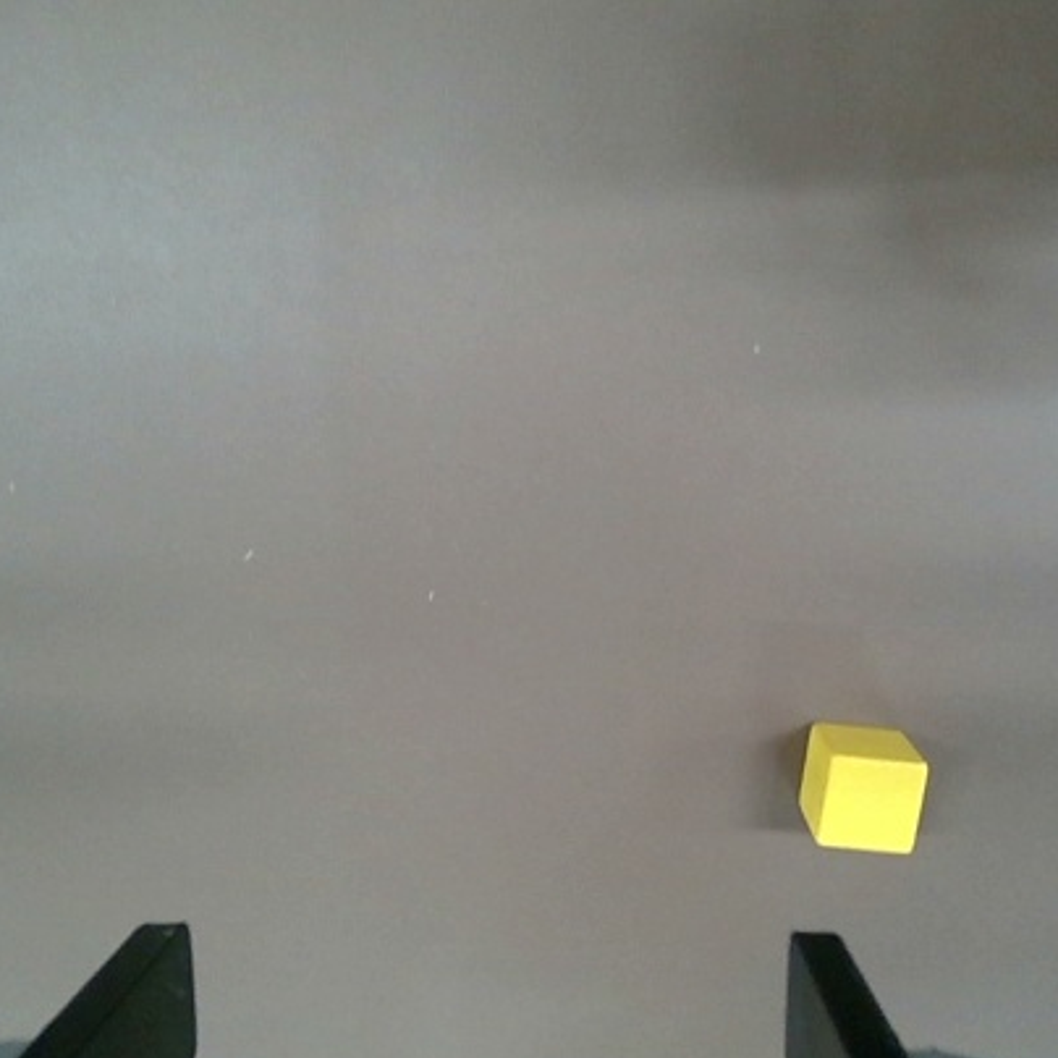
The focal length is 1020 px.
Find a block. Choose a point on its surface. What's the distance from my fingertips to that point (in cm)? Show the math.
Where the fingertips would meet: pixel (500, 957), depth ≈ 16.4 cm
Block: pixel (860, 789), depth ≈ 50.7 cm
Ahead = object depth - fingertip depth = 50.7 - 16.4 = 34.3 cm
Right of the fingertips ≈ 15.8 cm
Down from the fingertips ≈ 4.1 cm
Total distance = √(ahead² + right² + down²) = √(34.3² + 15.8² + 4.1²) = 38.0 cm
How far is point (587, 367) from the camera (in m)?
0.51
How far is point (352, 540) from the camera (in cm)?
53.5
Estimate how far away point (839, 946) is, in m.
0.14
